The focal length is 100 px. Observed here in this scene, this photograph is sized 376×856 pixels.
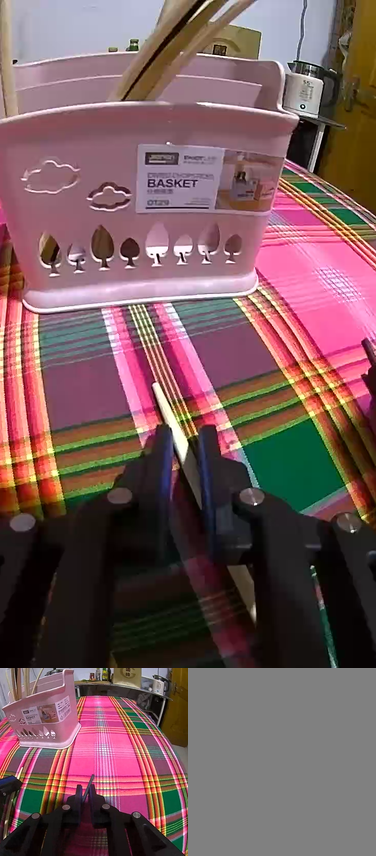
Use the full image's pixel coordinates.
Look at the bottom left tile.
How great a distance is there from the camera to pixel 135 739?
18.8cm

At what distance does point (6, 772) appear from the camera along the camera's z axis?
13.9 cm

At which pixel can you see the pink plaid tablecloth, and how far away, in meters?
(117, 732), 0.202 meters

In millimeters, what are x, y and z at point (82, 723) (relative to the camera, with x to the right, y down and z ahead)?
(-28, -96, 230)

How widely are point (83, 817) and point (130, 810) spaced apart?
0.186 feet

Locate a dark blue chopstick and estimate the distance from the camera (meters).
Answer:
(91, 779), 0.134 meters

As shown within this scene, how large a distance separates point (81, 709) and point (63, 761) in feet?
0.76

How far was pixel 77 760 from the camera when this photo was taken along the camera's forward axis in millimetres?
155

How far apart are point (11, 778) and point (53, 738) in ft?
0.33

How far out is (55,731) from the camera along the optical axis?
0.15 metres

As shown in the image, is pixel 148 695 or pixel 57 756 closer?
pixel 57 756

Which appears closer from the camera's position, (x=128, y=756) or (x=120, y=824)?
(x=120, y=824)

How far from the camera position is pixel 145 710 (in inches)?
44.44

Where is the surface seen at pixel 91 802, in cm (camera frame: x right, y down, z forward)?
(-0.2, 3.8, 8.7)

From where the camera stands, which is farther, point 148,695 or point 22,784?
point 148,695

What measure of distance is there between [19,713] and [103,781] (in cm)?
18.0

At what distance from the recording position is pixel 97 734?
0.20m

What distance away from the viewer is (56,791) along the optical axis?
0.12 meters

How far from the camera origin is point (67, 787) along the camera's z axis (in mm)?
126
